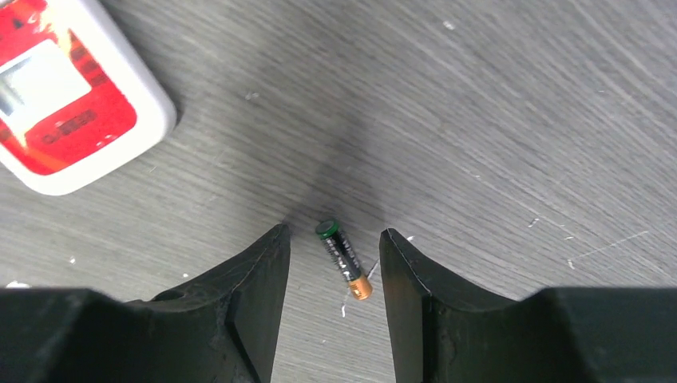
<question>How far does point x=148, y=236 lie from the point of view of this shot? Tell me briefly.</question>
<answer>Approximately 14.4 cm.</answer>
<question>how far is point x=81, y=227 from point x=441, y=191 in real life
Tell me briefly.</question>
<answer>15.2 cm or so.</answer>
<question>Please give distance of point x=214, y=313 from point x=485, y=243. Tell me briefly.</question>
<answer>Best guess: 14.7 cm.</answer>
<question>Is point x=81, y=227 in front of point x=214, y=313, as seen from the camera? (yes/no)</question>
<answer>no</answer>
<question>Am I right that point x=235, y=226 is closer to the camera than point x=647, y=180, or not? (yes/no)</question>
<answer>yes</answer>
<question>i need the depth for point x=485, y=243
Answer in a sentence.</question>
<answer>Point x=485, y=243 sits about 17.2 cm away.</answer>
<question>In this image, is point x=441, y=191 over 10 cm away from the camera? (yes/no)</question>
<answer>yes</answer>
